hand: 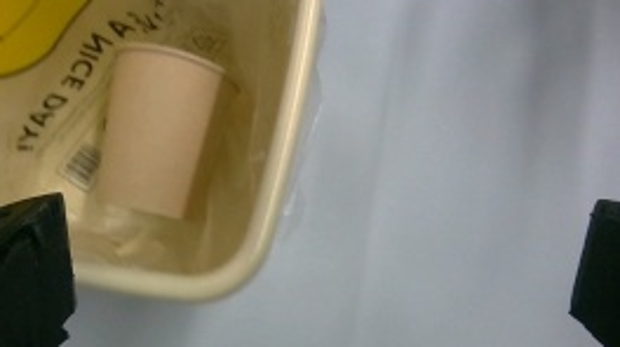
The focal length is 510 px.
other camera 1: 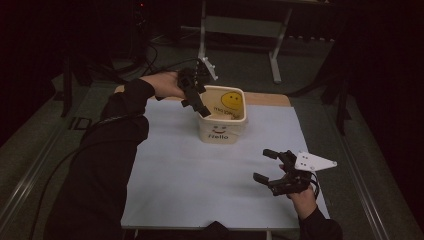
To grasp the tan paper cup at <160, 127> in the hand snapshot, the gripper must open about 5.2 cm.
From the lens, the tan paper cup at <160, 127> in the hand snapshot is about 25.6 cm away.
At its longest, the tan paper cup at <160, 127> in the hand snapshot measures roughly 8.2 cm.
